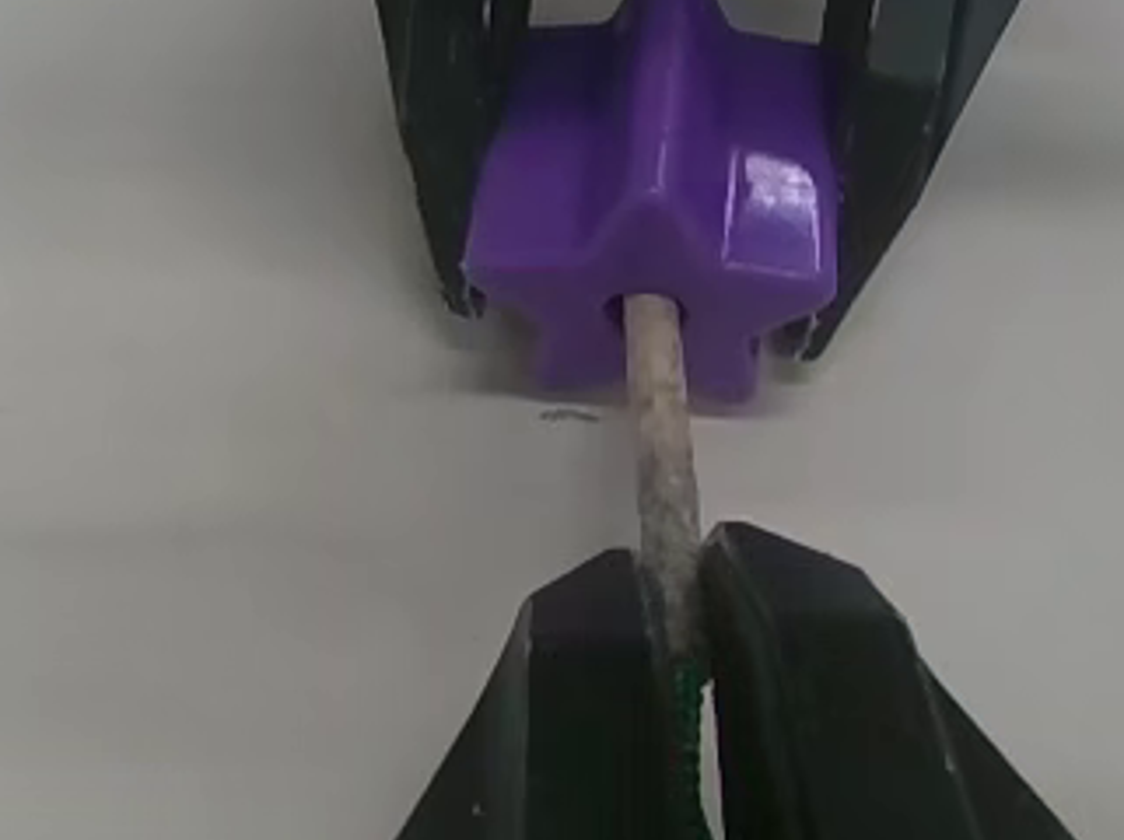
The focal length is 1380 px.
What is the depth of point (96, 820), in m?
0.12
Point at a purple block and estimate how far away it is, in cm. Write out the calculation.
Position in the image: (663, 162)
Edge pixels: (488, 159), (833, 187)
Size in the image = √((833 - 488)² + (187 - 159)²) = 346 px
Real size ≈ 3.2 cm
Depth = focal length × real size / size in the image = 1380 × 3.2 / 346 = 12.8 cm
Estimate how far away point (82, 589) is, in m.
0.13
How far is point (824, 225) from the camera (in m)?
0.12
